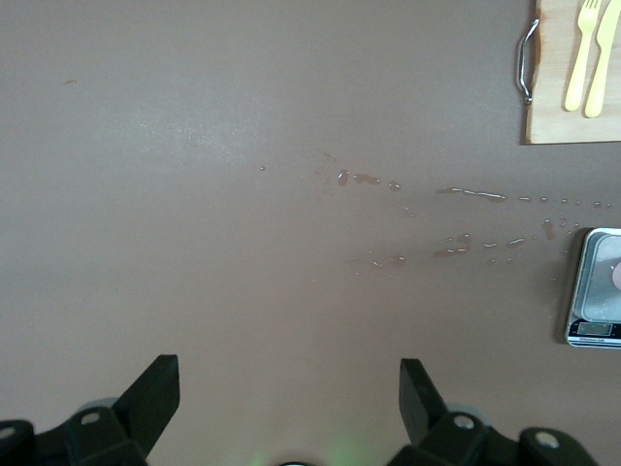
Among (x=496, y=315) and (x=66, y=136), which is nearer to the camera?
(x=66, y=136)

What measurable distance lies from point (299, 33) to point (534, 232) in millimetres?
482

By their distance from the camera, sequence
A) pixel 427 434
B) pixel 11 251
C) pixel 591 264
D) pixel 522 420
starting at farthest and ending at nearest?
pixel 522 420, pixel 11 251, pixel 591 264, pixel 427 434

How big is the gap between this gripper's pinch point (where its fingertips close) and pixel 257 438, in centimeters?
62.2

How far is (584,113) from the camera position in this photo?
1.806 ft

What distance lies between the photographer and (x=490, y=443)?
99mm

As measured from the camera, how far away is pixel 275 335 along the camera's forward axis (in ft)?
2.135

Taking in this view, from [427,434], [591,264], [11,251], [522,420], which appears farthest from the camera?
[522,420]

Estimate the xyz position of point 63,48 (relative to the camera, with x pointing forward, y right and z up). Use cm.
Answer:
(55.4, -37.2, 28.1)

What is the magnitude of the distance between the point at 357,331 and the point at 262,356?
172 mm

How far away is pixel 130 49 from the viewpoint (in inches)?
21.81

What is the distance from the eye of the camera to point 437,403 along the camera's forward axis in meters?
0.115

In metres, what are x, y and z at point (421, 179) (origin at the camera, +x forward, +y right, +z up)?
(0.591, 0.170, 0.091)

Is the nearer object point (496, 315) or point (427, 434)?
point (427, 434)

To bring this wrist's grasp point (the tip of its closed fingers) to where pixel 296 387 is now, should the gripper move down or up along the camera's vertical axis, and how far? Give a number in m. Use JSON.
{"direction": "down", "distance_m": 0.207}

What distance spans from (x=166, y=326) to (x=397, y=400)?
430 millimetres

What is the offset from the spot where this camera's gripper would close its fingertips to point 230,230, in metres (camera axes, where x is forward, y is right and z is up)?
(0.448, -0.125, 0.073)

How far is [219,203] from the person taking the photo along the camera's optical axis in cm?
60.3

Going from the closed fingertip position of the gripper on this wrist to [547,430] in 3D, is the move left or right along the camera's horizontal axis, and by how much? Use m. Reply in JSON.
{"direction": "right", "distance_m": 0.073}

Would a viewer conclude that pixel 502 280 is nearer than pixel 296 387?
Yes

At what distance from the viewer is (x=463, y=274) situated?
0.624 metres

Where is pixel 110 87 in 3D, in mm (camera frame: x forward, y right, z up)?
(566, -309, 227)

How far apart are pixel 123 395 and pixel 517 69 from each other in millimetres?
640

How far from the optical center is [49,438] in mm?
103

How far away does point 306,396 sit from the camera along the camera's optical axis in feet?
2.214

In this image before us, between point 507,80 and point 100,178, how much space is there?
2.124ft

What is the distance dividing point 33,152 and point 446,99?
648mm
